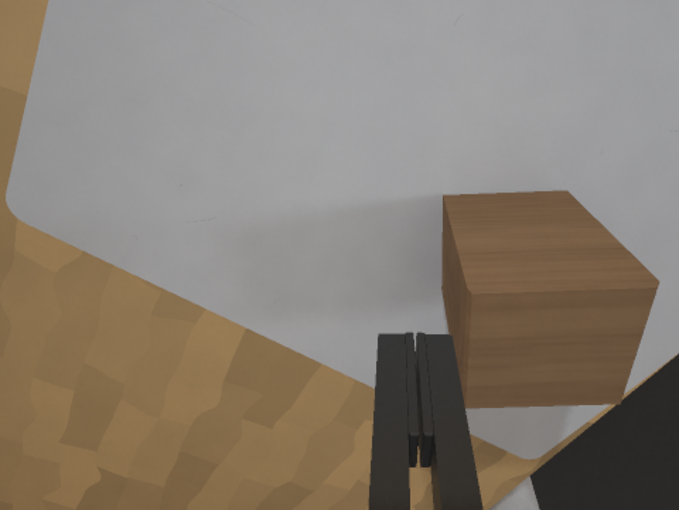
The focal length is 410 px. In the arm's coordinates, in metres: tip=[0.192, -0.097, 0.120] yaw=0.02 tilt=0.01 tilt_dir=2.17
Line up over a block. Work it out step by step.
Block: pixel (539, 301)
Going straight down, the gripper lands at: (406, 201)
Offset right in the image ~ 0.043 m
Offset up in the image ~ 0.001 m
Image right, in the arm's axes = (cos(yaw), sin(yaw)) = (cos(0.02), sin(0.02)) = (1.000, 0.020)
Image up, in the arm's axes = (-sin(yaw), cos(yaw)) = (-0.020, 1.000)
Move = offset right * image right + offset up * image up = 0.043 * (1.000, 0.020) + 0.001 * (-0.020, 1.000) = (0.043, 0.002) m
Target = tip + move = (0.192, -0.097) + (0.043, 0.002) = (0.235, -0.095) m
Distance to move = sqrt(0.043**2 + 0.002**2) = 0.043 m
Lined up before moving (within 0.02 m)? 0.043 >= 0.02, so no
